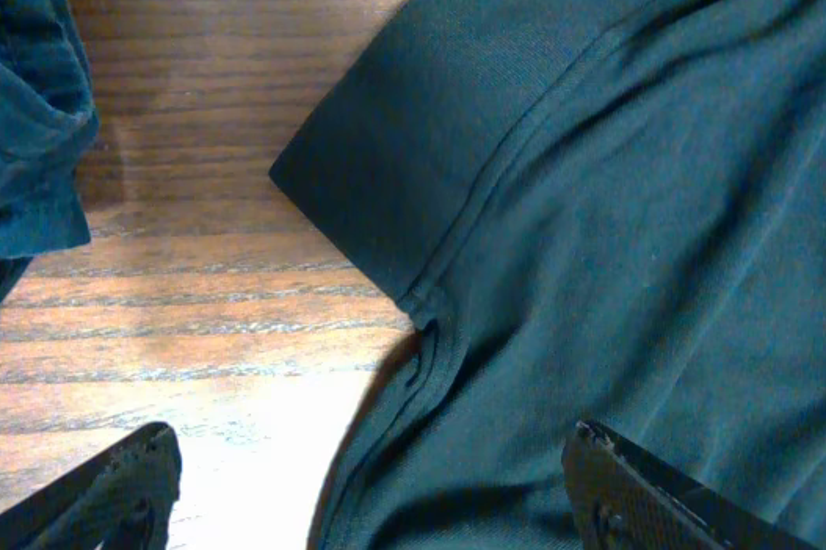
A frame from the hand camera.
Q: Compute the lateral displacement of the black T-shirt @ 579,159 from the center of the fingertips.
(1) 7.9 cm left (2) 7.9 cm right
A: 2
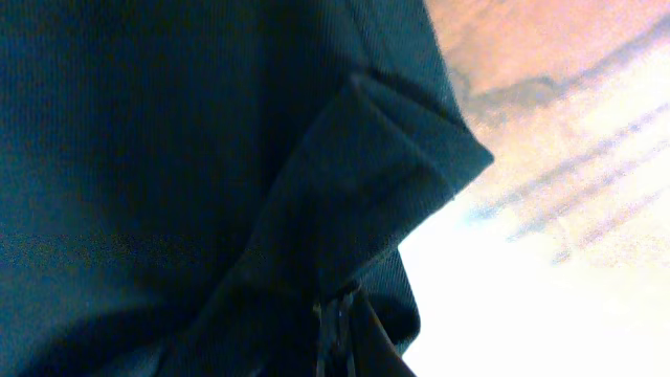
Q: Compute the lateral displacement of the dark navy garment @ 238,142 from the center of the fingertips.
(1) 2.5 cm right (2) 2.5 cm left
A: 2
